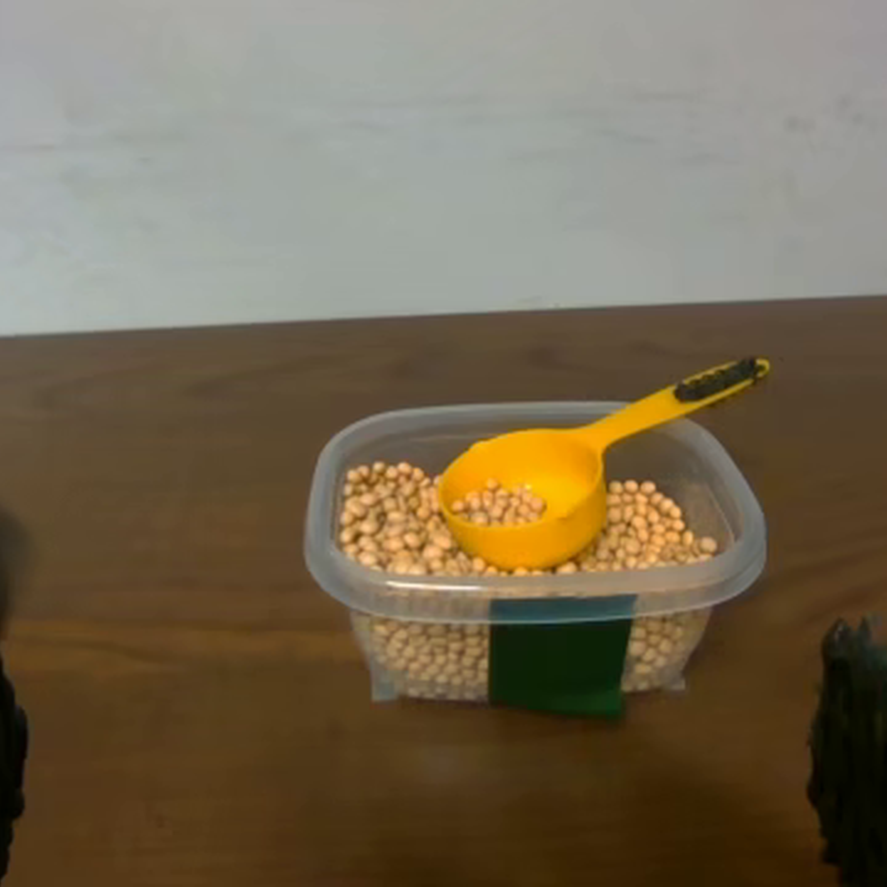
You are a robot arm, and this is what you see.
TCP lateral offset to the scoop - 2.1 inches to the right
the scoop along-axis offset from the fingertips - 8.2 inches
